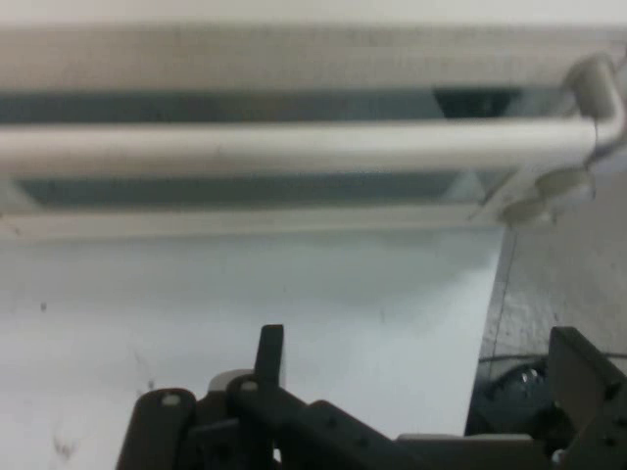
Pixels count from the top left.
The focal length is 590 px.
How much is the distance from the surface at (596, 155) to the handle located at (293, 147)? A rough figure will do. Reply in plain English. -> Estimated: 0.15 m.
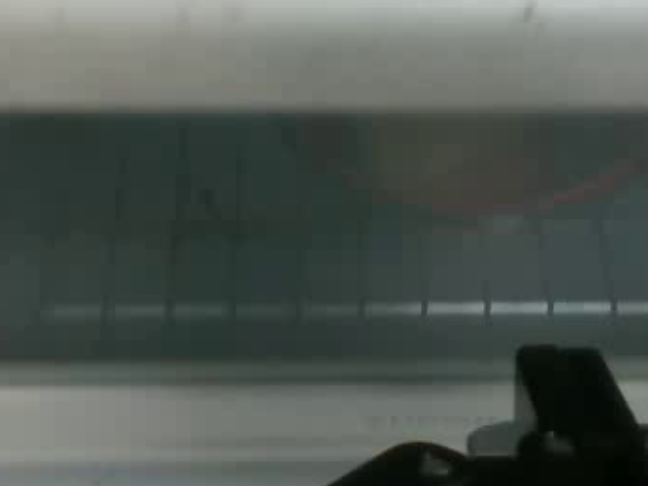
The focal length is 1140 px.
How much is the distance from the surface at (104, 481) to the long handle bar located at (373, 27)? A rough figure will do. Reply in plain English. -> Estimated: 0.31 m.
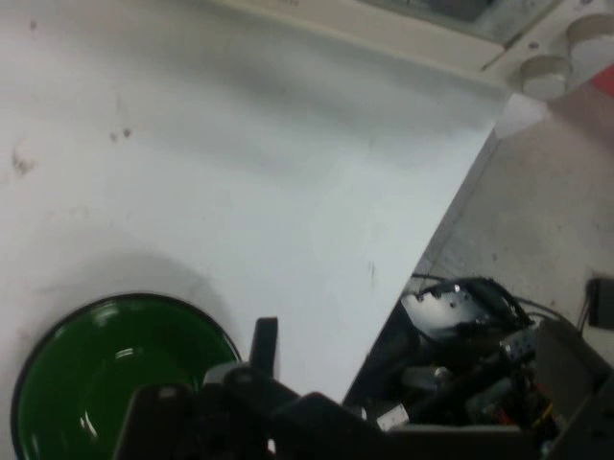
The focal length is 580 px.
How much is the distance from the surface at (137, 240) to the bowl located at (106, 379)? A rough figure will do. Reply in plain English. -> Estimated: 0.11 m.
